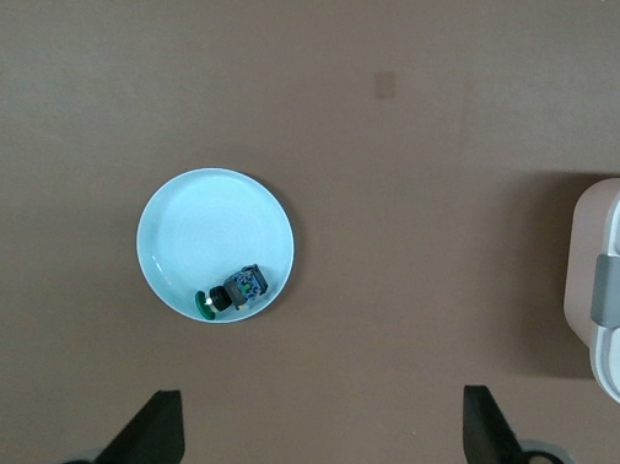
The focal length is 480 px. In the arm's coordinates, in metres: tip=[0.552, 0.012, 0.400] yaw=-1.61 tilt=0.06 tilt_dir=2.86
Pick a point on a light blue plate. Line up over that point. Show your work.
Light blue plate: at (211, 224)
Spot straight below the gripper: (352, 219)
Gap right in the image ≈ -0.168 m
Gap up in the image ≈ -0.001 m
Image right, in the arm's axes = (cos(yaw), sin(yaw)) = (cos(-1.61), sin(-1.61)) = (-0.039, -0.999)
Image up, in the arm's axes = (-sin(yaw), cos(yaw)) = (0.999, -0.039)
Move = gap right × image right + gap up × image up = -0.168 × (-0.039, -0.999) + (-0.001) × (0.999, -0.039) = (0.006, 0.168) m
Goal = tip + move = (0.552, 0.012) + (0.006, 0.168) = (0.558, 0.180) m
Length of the move = √(0.006² + 0.168²) = 0.168 m
Lined up already (within 0.02 m)? 0.168 ≥ 0.02, so no
